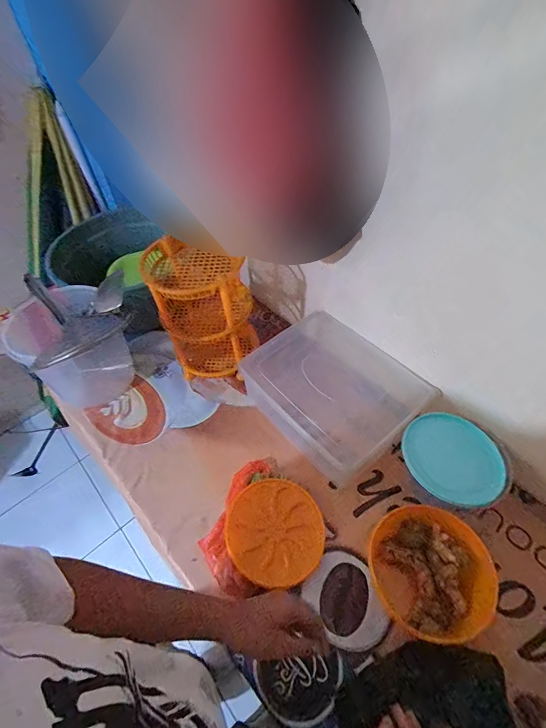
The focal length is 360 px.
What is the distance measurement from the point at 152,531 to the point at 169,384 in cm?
37.2

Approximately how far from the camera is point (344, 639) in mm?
615

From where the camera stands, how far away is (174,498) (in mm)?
833

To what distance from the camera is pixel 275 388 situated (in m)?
0.92

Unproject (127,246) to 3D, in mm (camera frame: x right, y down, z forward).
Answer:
(-566, -457, 1400)

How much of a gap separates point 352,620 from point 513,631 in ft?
0.87

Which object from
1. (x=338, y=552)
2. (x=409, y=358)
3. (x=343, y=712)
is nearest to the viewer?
(x=343, y=712)

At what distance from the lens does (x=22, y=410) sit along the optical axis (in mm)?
1626

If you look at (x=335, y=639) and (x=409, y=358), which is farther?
(x=409, y=358)

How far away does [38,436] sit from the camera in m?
1.62

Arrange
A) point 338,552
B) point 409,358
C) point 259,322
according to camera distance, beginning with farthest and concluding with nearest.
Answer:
point 259,322 > point 409,358 > point 338,552

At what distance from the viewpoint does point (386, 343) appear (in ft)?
2.79

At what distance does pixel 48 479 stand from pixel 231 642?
57.39 inches

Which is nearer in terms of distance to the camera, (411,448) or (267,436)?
(411,448)

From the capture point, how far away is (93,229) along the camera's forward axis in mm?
1159

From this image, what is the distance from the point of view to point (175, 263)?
0.83 m

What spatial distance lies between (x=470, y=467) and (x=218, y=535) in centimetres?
49.5

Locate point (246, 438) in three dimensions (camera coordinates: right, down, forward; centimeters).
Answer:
(-6.5, 18.5, 89.0)

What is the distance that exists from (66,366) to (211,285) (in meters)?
0.50

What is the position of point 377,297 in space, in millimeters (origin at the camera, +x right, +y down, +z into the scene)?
(237, -150, 815)

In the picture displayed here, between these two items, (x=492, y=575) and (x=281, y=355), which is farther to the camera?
(x=281, y=355)

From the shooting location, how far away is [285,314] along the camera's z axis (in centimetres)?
110.1

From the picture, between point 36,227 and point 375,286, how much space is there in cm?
138.3
